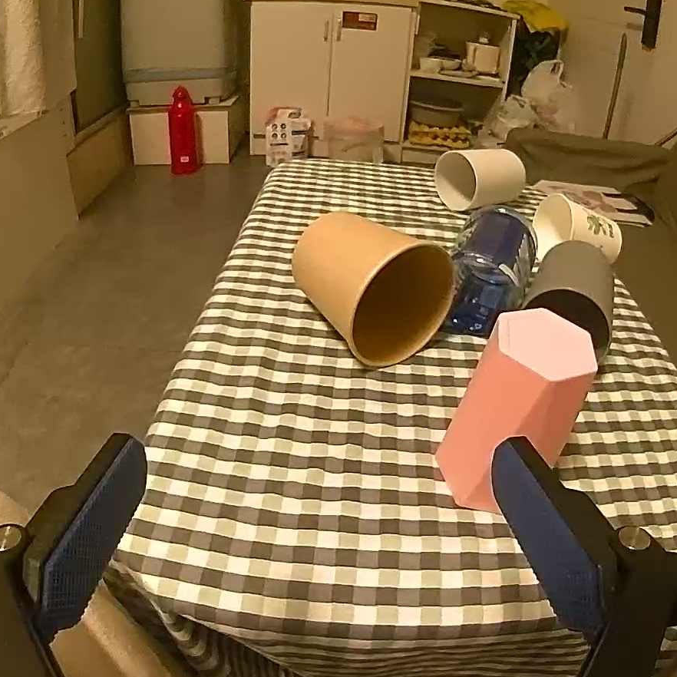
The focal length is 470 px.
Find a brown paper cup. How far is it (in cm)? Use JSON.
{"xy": [367, 262], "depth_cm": 27.7}
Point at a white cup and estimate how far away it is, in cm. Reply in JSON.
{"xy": [470, 179], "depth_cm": 53.5}
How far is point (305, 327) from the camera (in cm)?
34.4
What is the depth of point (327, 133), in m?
1.860
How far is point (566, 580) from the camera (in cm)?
6.8
